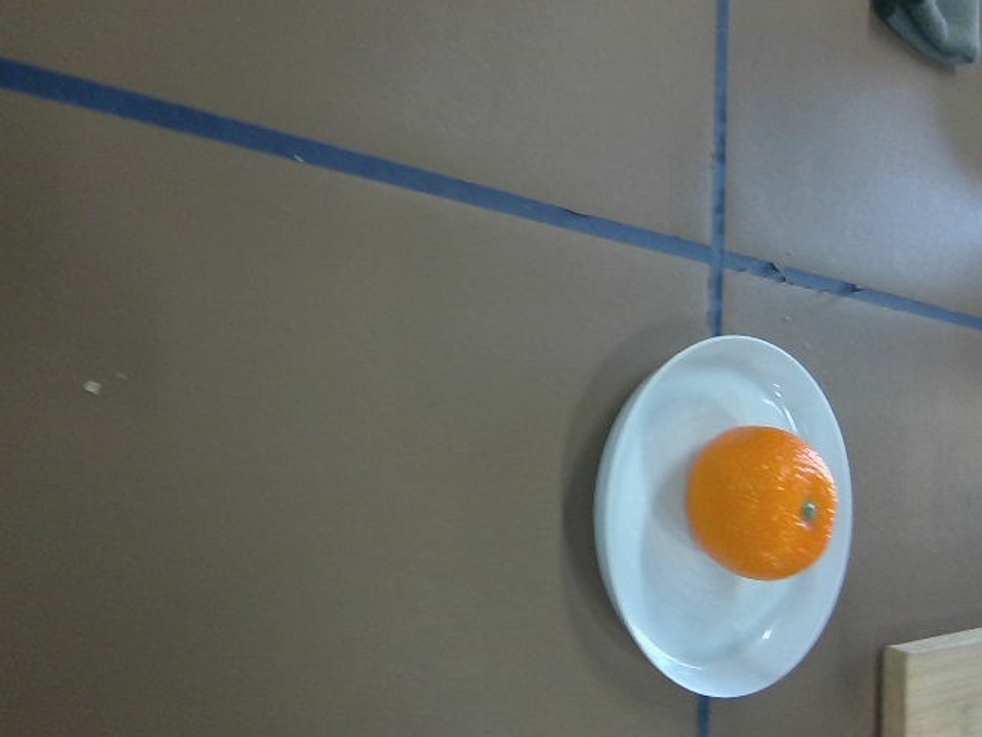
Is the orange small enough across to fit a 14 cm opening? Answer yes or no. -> yes
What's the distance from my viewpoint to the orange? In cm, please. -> 36.1
